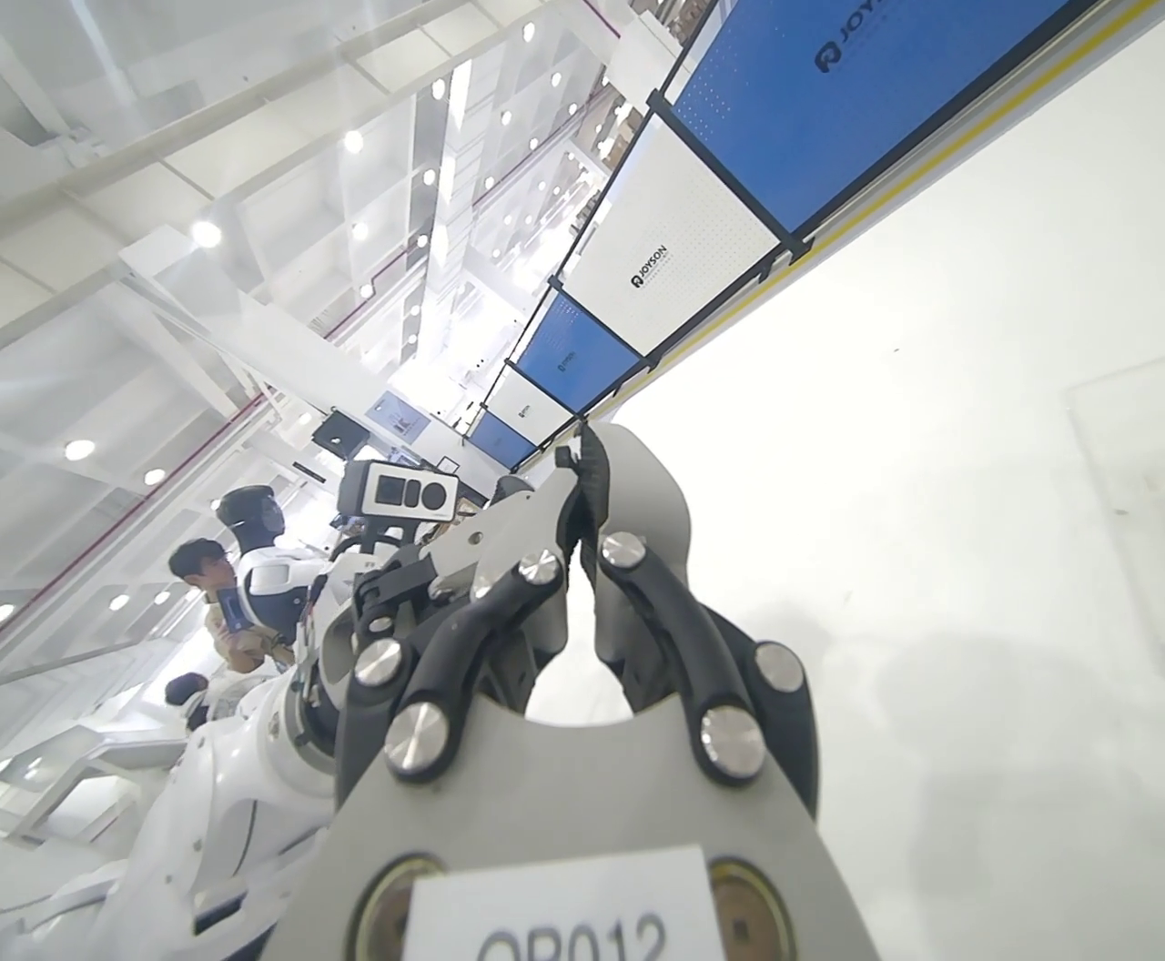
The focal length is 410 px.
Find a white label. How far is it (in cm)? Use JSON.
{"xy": [644, 905], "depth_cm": 4.4}
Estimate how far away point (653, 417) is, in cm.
60.4
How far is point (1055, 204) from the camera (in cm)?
23.9
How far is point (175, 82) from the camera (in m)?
2.497
